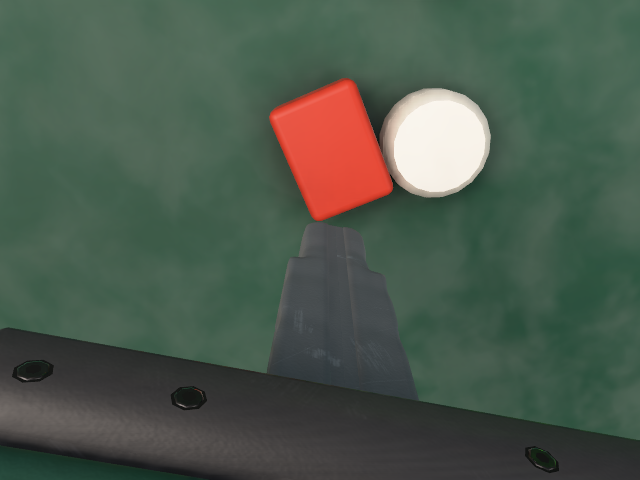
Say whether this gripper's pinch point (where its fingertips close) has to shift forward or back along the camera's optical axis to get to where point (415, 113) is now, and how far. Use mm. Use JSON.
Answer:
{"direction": "forward", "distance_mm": 22}

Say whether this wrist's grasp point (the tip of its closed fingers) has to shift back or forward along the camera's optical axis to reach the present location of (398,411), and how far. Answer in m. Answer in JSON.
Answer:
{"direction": "back", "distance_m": 0.113}

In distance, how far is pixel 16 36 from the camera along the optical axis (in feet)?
0.71

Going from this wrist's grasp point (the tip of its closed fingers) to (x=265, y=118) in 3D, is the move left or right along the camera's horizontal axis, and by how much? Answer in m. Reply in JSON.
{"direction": "left", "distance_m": 0.029}

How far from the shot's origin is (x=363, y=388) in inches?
3.66

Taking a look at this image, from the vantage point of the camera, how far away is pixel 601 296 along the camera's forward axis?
260mm

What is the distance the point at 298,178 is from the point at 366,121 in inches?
1.51

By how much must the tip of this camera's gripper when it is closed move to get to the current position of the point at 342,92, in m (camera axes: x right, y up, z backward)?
(0.006, 0.067, -0.017)

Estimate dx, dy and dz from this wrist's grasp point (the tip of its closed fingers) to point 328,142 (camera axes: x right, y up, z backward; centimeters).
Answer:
(0.0, 4.7, -2.4)

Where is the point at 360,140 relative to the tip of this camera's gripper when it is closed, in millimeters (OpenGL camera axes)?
(14, 48, -24)

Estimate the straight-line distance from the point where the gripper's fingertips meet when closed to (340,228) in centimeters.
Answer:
1.2

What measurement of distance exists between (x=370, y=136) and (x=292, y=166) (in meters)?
0.04

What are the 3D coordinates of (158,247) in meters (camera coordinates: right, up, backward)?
(-0.083, -0.004, -0.250)

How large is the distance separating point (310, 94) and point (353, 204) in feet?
0.17

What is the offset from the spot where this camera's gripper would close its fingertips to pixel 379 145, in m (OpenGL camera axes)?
(0.025, 0.050, -0.047)

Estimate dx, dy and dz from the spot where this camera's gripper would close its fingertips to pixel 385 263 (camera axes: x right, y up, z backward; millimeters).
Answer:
(31, -7, -68)

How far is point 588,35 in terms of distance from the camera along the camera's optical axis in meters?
0.22

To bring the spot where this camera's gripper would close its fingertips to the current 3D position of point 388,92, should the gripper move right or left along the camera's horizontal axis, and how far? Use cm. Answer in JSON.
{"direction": "right", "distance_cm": 2.8}

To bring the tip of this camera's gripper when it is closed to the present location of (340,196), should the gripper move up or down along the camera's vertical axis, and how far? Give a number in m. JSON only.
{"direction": "up", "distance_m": 0.025}

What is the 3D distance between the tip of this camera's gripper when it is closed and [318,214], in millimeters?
39
